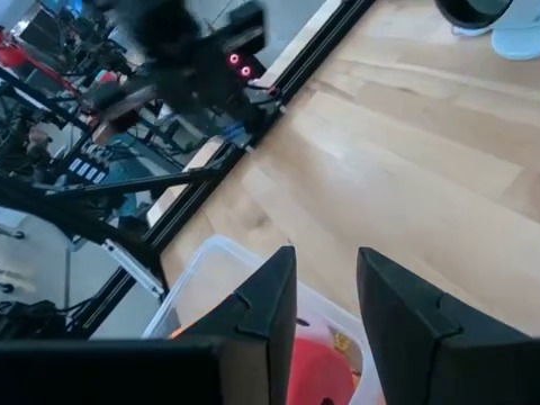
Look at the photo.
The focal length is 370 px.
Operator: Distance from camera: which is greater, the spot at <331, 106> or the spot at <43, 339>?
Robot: The spot at <43, 339>.
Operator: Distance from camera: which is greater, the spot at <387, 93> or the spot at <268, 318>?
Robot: The spot at <387, 93>.
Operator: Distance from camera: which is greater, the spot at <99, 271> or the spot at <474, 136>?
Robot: The spot at <99, 271>.
